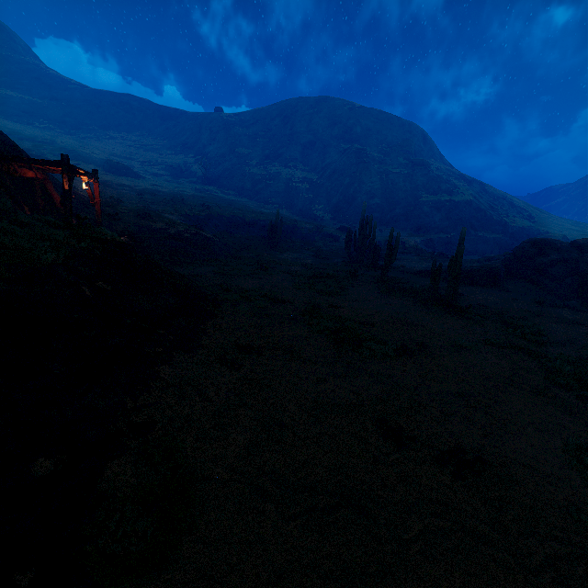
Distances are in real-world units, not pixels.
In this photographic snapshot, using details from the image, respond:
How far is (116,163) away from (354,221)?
4543 cm

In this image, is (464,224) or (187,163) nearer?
(464,224)

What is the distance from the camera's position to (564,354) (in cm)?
982

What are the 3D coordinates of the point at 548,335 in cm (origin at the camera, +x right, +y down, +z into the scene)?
(1002, 164, 1155)

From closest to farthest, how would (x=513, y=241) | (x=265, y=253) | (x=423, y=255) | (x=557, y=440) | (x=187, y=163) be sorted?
(x=557, y=440) < (x=265, y=253) < (x=423, y=255) < (x=513, y=241) < (x=187, y=163)

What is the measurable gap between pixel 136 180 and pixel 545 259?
58.8 meters

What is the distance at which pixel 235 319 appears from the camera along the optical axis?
32.2 feet

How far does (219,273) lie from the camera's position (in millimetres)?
17797

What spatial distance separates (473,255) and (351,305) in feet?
140

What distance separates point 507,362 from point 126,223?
71.8 feet

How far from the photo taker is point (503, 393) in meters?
7.02

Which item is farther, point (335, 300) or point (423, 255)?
point (423, 255)

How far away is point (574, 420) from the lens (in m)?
6.18

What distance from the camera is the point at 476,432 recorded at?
5.51 m

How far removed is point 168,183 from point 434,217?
2062 inches

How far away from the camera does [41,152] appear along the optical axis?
5209 cm

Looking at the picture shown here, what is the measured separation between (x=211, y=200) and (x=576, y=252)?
148 ft

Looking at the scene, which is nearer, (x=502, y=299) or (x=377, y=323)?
(x=377, y=323)

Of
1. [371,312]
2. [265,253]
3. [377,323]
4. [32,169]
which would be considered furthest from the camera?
[265,253]

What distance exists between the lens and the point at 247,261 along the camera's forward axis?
23094 mm

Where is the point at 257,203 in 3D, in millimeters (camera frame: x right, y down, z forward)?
(-7314, -18238, 59250)

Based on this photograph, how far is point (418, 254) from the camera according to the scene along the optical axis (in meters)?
36.1

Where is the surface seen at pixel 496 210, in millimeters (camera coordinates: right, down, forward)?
(40246, -16518, 58406)
